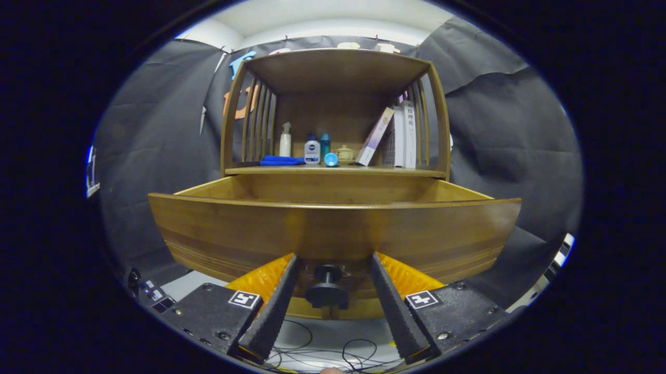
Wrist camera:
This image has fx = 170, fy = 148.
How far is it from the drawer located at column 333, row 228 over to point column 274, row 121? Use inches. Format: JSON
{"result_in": 26.9}
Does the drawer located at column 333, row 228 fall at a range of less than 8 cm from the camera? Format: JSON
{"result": false}
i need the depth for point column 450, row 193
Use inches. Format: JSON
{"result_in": 11.5}
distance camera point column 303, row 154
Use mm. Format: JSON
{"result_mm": 684}
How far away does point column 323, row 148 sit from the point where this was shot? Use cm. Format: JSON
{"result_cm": 65.1}
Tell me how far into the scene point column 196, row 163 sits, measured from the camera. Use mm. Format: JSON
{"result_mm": 824}
